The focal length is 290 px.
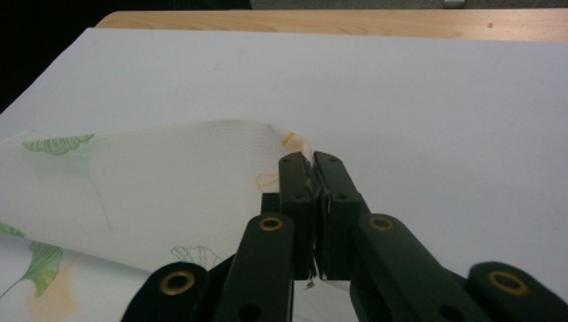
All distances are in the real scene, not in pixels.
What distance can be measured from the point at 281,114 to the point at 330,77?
0.159ft

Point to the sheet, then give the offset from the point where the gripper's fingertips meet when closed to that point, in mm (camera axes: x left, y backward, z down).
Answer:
(436, 113), offset (-89, -73, -39)

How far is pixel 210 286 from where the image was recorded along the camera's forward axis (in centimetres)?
6.2

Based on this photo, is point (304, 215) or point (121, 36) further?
point (121, 36)

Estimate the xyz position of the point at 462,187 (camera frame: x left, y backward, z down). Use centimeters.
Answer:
(-9.8, -15.7, 1.4)

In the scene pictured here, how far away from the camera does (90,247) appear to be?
0.680 feet

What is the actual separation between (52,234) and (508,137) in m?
0.321

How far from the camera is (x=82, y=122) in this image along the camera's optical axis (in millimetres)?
292

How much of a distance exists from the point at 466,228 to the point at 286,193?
11.2cm

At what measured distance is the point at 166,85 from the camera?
284 mm

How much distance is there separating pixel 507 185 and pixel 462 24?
0.511ft

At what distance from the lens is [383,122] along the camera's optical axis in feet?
0.627

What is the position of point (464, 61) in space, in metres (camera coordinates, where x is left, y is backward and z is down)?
(-0.128, -0.204, -0.071)

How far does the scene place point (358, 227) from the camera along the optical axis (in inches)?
2.92

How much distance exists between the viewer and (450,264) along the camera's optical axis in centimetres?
14.0

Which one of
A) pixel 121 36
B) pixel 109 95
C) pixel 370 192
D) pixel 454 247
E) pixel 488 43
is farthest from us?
pixel 121 36

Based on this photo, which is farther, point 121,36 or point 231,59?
point 121,36

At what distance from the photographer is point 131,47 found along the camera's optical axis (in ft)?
1.125
